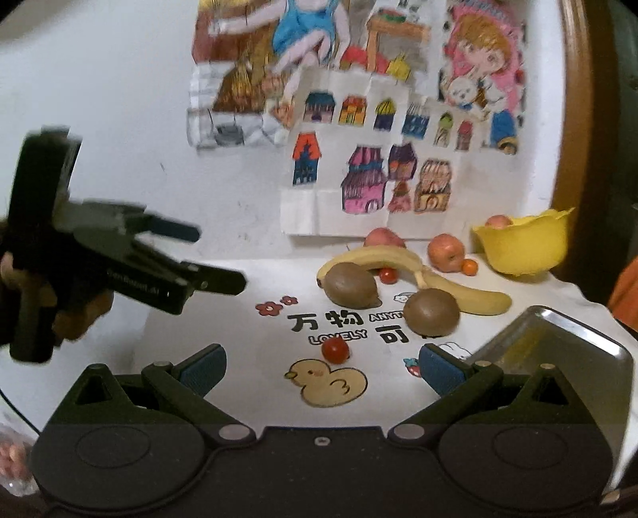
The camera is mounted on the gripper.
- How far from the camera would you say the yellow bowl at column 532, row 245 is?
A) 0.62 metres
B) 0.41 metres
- B) 0.41 metres
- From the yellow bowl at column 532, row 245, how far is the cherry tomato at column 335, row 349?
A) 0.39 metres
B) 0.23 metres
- A) 0.39 metres
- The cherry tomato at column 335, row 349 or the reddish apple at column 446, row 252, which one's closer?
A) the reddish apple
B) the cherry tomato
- B) the cherry tomato
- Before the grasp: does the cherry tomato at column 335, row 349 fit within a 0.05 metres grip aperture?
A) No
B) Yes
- B) Yes
